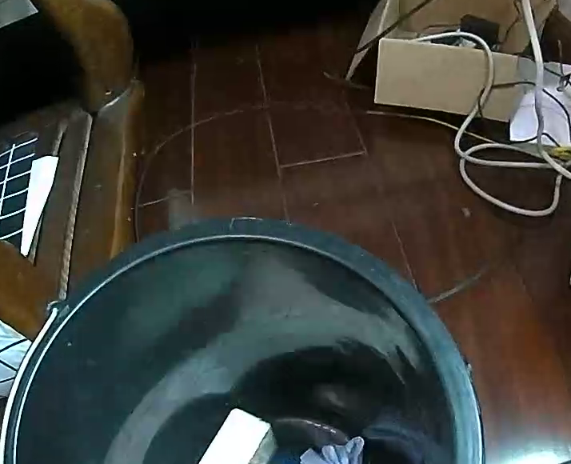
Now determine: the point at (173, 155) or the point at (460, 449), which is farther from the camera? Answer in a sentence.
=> Out of the point at (173, 155) and the point at (460, 449), the one further from the camera is the point at (173, 155).
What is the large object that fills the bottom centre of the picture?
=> It is a round, dark plastic bucket or bin.
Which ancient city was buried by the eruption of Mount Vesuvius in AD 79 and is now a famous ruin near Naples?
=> Pompeii
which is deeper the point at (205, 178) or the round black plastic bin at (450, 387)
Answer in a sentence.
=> Between the point at (205, 178) and the round black plastic bin at (450, 387), the object deeper in the scene is the point at (205, 178).
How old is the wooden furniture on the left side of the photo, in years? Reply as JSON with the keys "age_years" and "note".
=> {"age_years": null, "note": "The photo can't show how old the wooden furniture is."}
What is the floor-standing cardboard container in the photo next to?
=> It is next to a loosely coiled pale cable.
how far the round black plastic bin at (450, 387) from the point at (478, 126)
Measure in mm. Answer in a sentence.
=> A string stretched from the round black plastic bin at (450, 387) to the point at (478, 126) would measure 548 mm.
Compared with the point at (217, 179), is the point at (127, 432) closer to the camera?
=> Yes.
